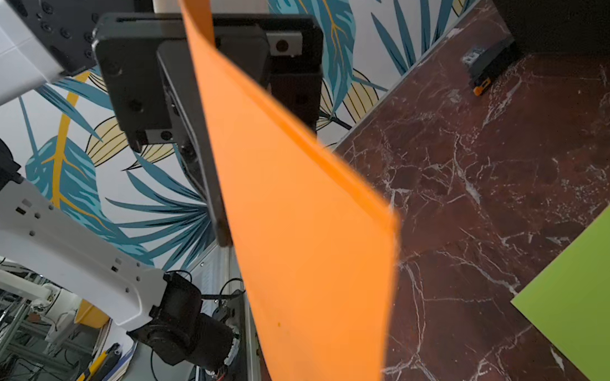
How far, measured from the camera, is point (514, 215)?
344mm

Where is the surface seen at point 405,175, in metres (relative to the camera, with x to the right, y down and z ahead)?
(0.135, -0.018, 0.495)

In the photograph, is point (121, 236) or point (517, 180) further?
point (121, 236)

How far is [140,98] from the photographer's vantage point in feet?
0.62

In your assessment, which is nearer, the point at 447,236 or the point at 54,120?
the point at 447,236

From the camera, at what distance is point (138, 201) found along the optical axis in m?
0.76

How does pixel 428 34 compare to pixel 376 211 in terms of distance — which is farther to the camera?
pixel 428 34

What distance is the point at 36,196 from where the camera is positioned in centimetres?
39.8

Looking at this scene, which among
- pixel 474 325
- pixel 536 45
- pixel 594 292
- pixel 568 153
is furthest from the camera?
pixel 536 45

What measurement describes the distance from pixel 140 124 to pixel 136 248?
69.6 centimetres

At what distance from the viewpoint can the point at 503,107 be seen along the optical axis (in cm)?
43.4

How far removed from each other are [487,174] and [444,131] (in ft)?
0.35

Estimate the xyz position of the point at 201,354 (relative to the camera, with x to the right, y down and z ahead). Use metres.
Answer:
(-0.139, 0.207, 0.500)

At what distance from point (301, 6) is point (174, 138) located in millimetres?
522

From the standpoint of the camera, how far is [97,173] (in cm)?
72.3

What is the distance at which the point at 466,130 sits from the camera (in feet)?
1.50

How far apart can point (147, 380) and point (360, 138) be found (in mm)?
563

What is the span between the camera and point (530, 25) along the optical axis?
1.315ft

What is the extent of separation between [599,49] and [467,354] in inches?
12.21

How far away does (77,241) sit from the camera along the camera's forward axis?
0.41 metres

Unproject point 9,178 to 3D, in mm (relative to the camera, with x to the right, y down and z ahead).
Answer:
(-290, -10, 382)

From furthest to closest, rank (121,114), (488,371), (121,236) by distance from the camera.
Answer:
(121,236) > (488,371) > (121,114)

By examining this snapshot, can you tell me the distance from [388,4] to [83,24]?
21.86 inches
